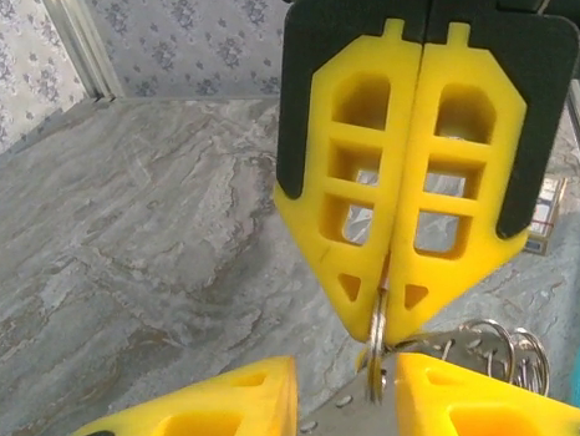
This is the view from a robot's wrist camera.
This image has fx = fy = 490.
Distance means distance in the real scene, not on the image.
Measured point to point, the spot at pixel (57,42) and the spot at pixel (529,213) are 85.3 centimetres apart.
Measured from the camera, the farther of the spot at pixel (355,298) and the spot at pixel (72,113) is the spot at pixel (72,113).
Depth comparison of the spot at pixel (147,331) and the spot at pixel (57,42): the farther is the spot at pixel (57,42).
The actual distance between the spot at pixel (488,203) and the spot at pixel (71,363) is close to 38.5 centimetres.
